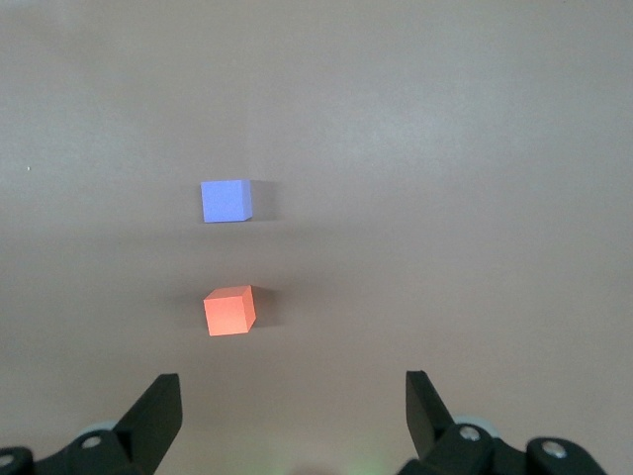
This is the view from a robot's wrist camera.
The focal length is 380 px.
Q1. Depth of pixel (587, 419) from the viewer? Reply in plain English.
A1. That's 665 mm.

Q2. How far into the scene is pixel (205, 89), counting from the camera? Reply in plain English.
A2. Roughly 596 mm.

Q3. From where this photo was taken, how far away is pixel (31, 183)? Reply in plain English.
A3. Maybe 639 mm.

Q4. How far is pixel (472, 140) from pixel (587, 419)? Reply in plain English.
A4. Best guess: 529 mm.

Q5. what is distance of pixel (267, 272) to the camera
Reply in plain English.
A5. 647 mm or so.

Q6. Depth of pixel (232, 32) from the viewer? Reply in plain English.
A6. 578 mm.

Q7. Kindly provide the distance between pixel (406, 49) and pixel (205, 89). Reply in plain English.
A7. Estimated: 313 mm.

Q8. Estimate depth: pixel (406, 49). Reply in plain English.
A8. Around 570 mm.

